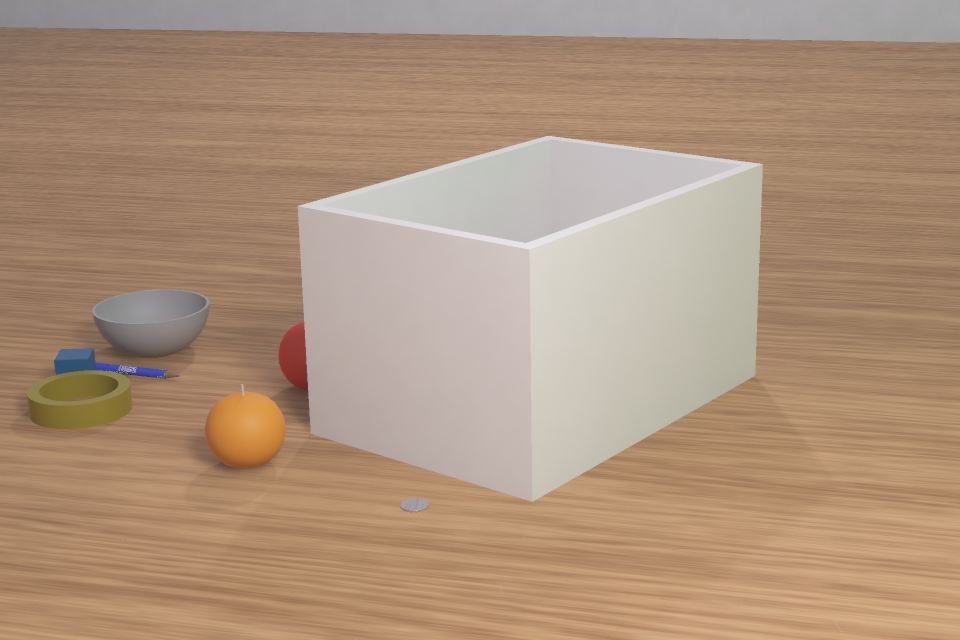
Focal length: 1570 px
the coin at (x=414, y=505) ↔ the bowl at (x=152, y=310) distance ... 0.57 m
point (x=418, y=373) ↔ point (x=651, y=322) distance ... 0.22 m
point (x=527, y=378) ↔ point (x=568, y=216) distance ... 0.43 m
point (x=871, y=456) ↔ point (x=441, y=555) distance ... 0.42 m
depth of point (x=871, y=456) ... 1.40 m
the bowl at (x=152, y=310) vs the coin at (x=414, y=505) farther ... The bowl
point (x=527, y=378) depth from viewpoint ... 1.29 m
